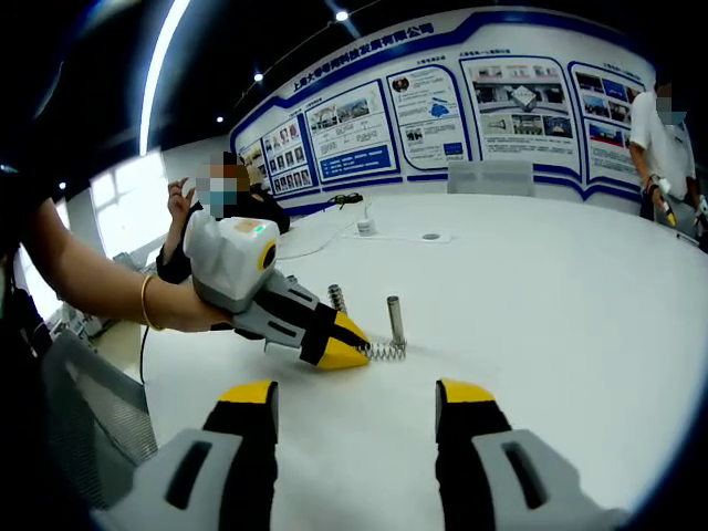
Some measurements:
In camera coordinates, the point at x=326, y=90 has a depth of 2159 millimeters.
The distance from the camera to the point at x=507, y=315 is 231 millimeters.
In this photo, of the point at x=384, y=273 and the point at x=252, y=312, the more distant one is the point at x=384, y=273.
The distance between the lens and the point at x=482, y=254 is 377 millimeters.
From where the picture was taken, the point at x=434, y=406 is about 160 millimeters away.
The point at x=252, y=312 lies at a distance from the point at x=482, y=254 of about 376 millimeters.
In this image, the depth of the point at x=417, y=187 is roughly 2231 millimeters.
